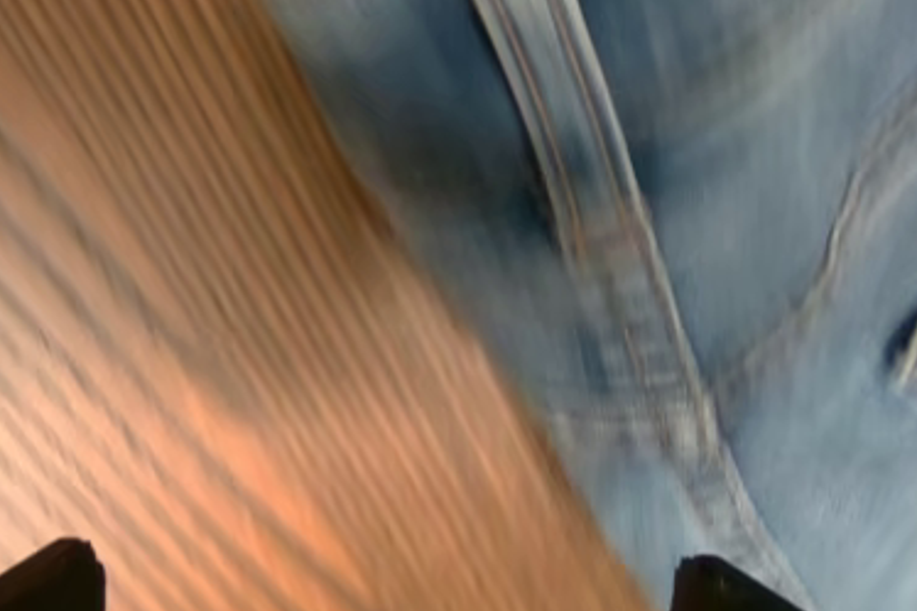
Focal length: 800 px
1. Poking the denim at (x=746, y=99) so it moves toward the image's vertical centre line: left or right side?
Right
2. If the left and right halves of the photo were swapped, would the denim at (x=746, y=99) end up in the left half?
Yes
